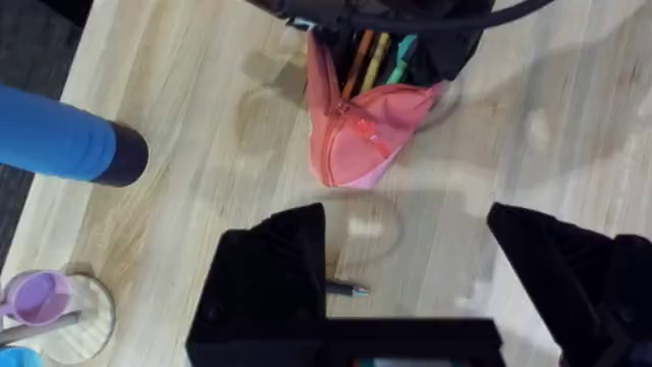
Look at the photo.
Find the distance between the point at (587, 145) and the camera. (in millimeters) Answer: Approximately 384mm.
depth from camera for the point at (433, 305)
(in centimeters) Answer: Approximately 38.8cm.
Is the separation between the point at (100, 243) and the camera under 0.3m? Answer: No.
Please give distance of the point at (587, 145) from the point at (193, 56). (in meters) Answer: Approximately 0.460m.
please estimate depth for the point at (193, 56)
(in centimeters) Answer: Approximately 46.5cm.
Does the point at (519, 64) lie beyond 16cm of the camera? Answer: Yes.
